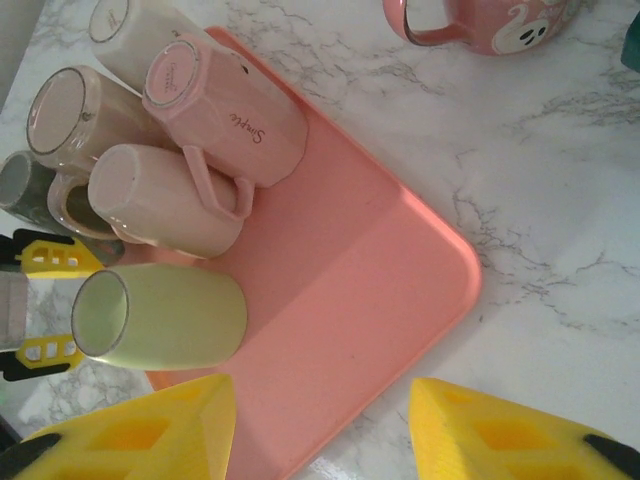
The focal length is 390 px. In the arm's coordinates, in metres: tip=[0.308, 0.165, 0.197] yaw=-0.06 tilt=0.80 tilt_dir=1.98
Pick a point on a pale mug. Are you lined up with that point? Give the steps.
Pale mug: pixel (143, 192)
Going straight down, the gripper lands at: (442, 365)
Offset right in the picture ≈ -0.173 m
Offset up in the picture ≈ 0.113 m
Picture right, in the arm's axes = (cos(yaw), sin(yaw)) = (cos(-0.06), sin(-0.06)) = (0.998, -0.060)
Picture up, in the arm's axes = (-sin(yaw), cos(yaw)) = (0.060, 0.998)
Move = offset right × picture right + offset up × picture up = -0.173 × (0.998, -0.060) + 0.113 × (0.060, 0.998) = (-0.166, 0.123) m
Goal = tip + move = (0.308, 0.165) + (-0.166, 0.123) = (0.142, 0.288) m
Length of the move = √((-0.166)² + 0.123²) = 0.207 m
Lined up (within 0.02 m)? 0.207 ≥ 0.02, so no
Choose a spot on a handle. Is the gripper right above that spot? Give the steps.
Handle: pixel (454, 32)
Going straight down, the gripper lands at: (442, 365)
Offset right in the picture ≈ 0.031 m
Offset up in the picture ≈ 0.209 m
Picture right, in the arm's axes = (cos(yaw), sin(yaw)) = (cos(-0.06), sin(-0.06)) = (0.998, -0.060)
Picture up, in the arm's axes = (-sin(yaw), cos(yaw)) = (0.060, 0.998)
Move = offset right × picture right + offset up × picture up = 0.031 × (0.998, -0.060) + 0.209 × (0.060, 0.998) = (0.043, 0.207) m
Goal = tip + move = (0.308, 0.165) + (0.043, 0.207) = (0.351, 0.372) m
Length of the move = √(0.043² + 0.207²) = 0.211 m
Lined up (within 0.02 m)? 0.211 ≥ 0.02, so no
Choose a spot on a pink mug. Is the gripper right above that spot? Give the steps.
Pink mug: pixel (234, 124)
Going straight down, the gripper lands at: (442, 365)
Offset right in the picture ≈ -0.112 m
Offset up in the picture ≈ 0.157 m
Picture right, in the arm's axes = (cos(yaw), sin(yaw)) = (cos(-0.06), sin(-0.06)) = (0.998, -0.060)
Picture up, in the arm's axes = (-sin(yaw), cos(yaw)) = (0.060, 0.998)
Move = offset right × picture right + offset up × picture up = -0.112 × (0.998, -0.060) + 0.157 × (0.060, 0.998) = (-0.102, 0.163) m
Goal = tip + move = (0.308, 0.165) + (-0.102, 0.163) = (0.206, 0.328) m
Length of the move = √((-0.102)² + 0.163²) = 0.192 m
Lined up (within 0.02 m)? 0.192 ≥ 0.02, so no
